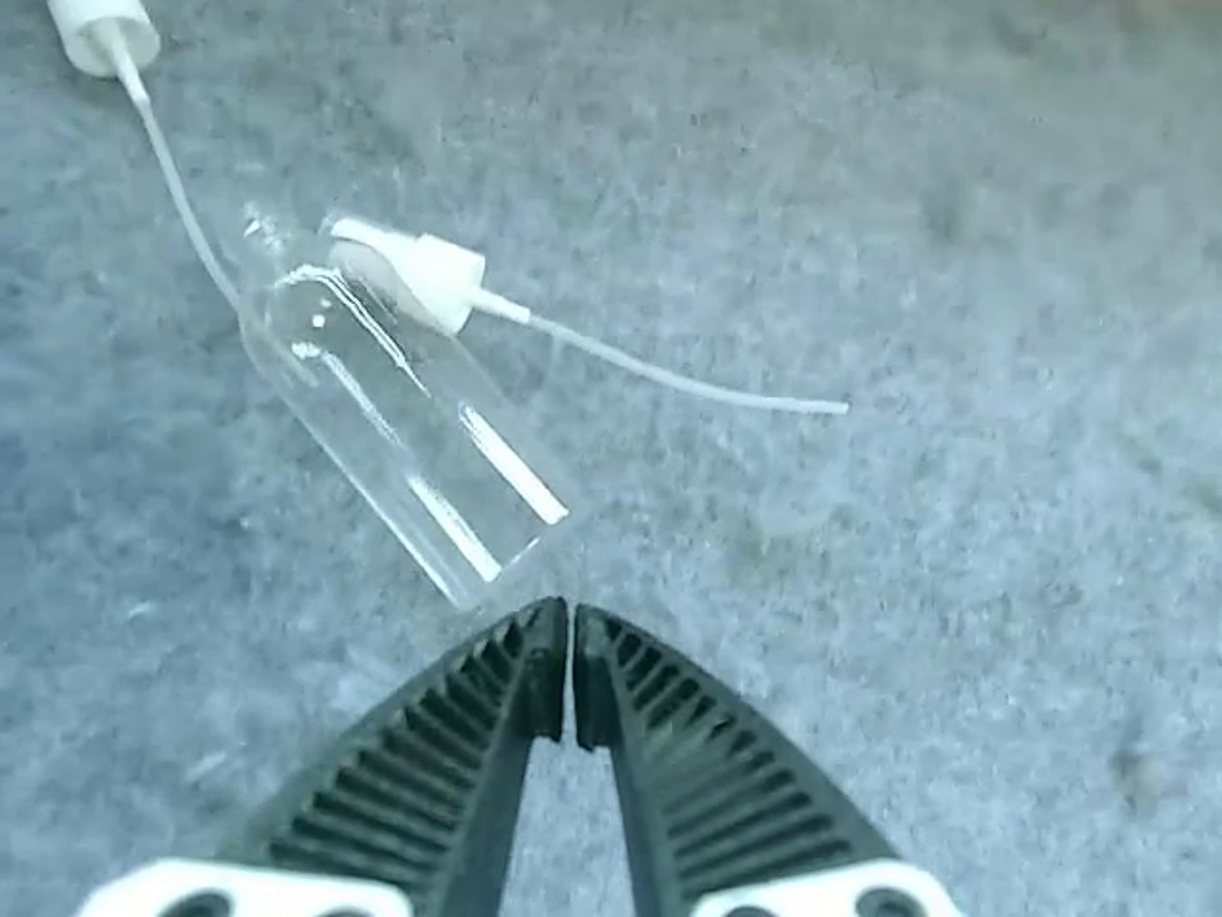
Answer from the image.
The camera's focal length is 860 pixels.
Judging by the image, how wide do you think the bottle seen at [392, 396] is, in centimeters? 4.5 centimeters
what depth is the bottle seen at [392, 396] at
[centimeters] 23.2 centimeters
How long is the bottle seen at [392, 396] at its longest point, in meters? 0.120 meters
